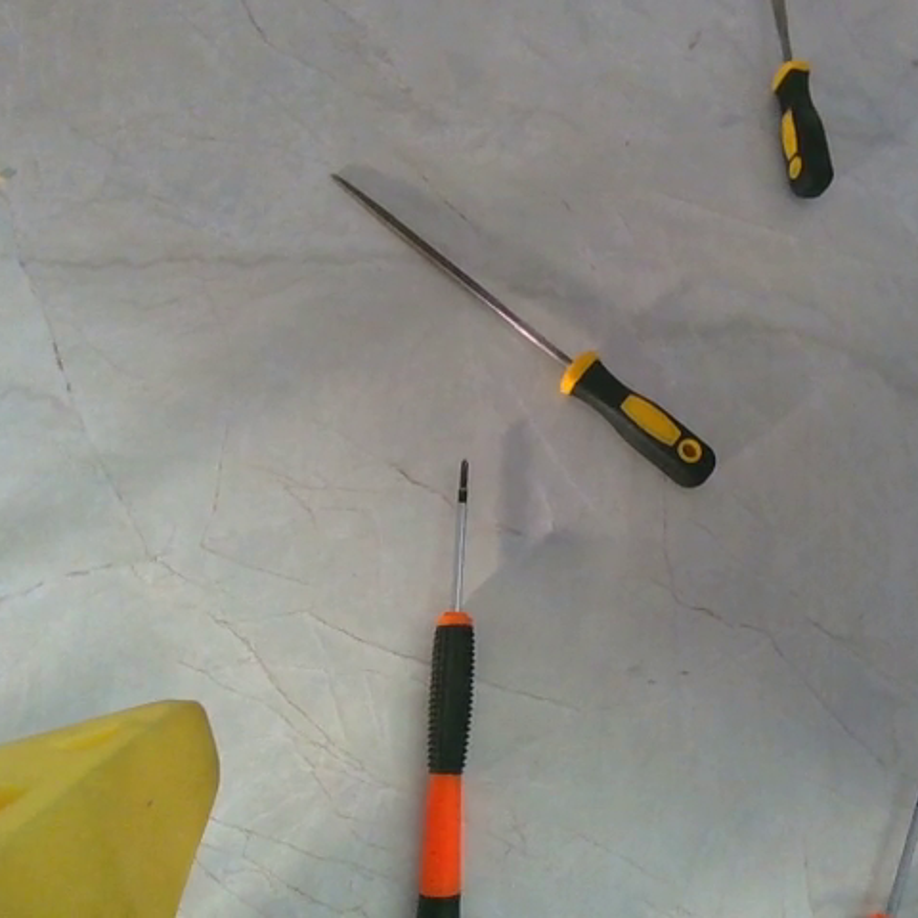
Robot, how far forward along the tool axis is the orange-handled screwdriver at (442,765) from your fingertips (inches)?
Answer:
3.4 inches
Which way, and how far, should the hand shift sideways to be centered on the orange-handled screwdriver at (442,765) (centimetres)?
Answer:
3.6 centimetres left
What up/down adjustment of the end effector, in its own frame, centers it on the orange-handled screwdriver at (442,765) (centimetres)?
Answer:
10.1 centimetres down
